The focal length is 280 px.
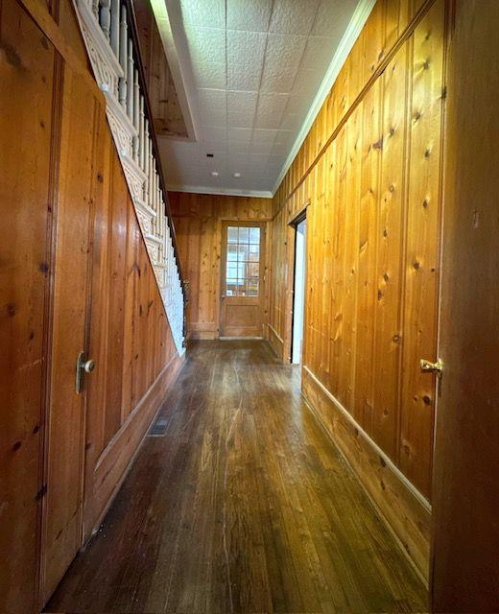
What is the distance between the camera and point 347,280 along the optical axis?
75.7 inches

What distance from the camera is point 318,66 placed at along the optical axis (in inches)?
87.9

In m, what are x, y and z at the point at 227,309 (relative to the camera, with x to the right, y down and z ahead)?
(-0.45, 0.05, 5.82)

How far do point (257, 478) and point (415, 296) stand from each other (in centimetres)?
129

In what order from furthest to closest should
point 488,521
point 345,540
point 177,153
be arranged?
point 177,153 > point 345,540 > point 488,521

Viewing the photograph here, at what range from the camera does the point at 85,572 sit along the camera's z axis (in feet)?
3.44

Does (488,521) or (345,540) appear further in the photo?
(345,540)

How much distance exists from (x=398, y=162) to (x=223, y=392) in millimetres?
2419

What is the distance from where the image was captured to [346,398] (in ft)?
6.07

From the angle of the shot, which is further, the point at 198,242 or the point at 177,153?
the point at 198,242

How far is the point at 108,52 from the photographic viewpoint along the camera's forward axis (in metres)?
1.28

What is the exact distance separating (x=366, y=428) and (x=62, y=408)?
1.49m

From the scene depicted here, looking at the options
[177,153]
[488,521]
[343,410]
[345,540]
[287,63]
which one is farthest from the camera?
[177,153]

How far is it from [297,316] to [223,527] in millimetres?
3064

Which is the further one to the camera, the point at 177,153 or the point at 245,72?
the point at 177,153

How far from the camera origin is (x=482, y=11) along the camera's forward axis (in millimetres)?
674

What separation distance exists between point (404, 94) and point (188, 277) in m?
4.78

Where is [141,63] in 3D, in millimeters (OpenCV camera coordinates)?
(-685, -1544, 1765)

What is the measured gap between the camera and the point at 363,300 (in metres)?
1.68

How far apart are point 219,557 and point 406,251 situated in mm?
1520

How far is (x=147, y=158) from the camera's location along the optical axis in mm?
2049

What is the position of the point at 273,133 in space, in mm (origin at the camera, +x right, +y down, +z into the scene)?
(292, -2069, 3320)

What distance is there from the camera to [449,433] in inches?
30.9
